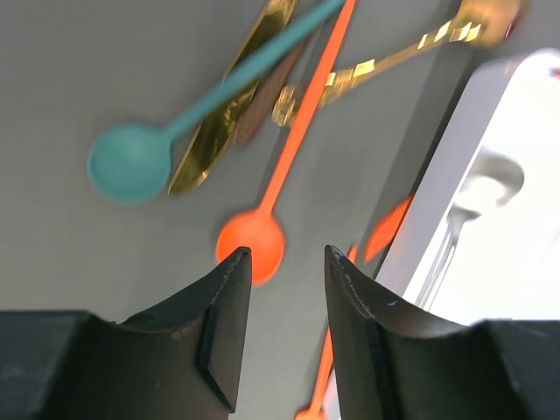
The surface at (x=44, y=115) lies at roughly 0.192 metres from the camera.
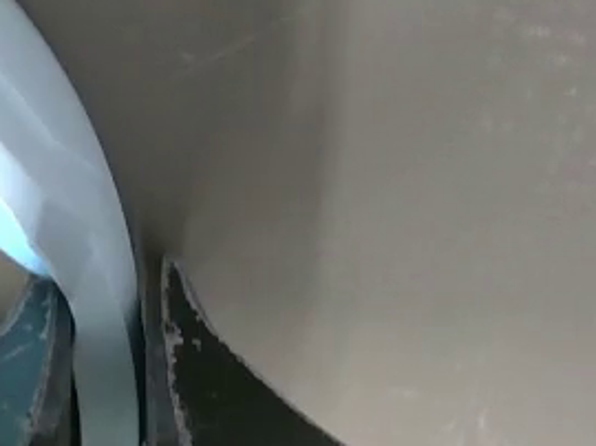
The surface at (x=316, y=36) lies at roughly 0.126 metres from the camera.
